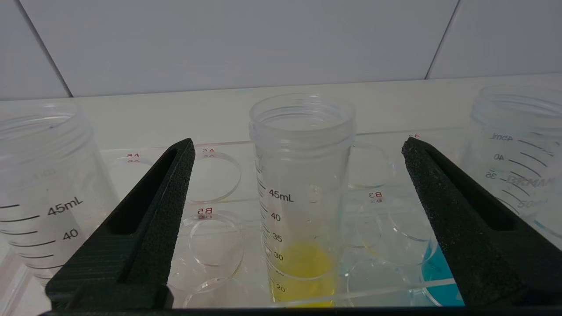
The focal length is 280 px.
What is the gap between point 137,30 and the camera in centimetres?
38.7

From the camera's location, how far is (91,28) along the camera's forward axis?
37.9cm

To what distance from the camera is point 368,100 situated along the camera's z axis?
434mm

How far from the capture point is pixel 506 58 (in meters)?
0.458

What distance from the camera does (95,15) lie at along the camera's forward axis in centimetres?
36.9

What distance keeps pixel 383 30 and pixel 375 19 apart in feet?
0.075

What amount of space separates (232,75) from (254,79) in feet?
0.119

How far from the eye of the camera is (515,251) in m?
0.069

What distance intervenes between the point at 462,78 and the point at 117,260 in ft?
1.848

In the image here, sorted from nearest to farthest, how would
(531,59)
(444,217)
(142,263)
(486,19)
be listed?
(142,263)
(444,217)
(486,19)
(531,59)

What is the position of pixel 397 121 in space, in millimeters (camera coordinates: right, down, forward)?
(168, -49, 398)

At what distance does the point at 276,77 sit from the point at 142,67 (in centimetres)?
20.5

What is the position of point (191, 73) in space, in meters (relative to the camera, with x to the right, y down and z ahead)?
(-0.134, -0.127, 0.436)

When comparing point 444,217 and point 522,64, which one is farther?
point 522,64

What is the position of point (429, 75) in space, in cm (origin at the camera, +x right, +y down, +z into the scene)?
(25.4, -13.5, 47.2)

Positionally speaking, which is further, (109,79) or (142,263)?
(109,79)

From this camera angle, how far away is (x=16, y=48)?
15.30 inches

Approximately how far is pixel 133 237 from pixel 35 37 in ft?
1.529

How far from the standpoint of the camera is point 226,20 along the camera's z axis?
389 millimetres

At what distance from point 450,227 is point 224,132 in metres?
0.320

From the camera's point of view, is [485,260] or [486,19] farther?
[486,19]

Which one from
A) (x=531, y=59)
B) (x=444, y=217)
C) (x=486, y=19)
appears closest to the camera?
(x=444, y=217)

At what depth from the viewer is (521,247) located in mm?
70
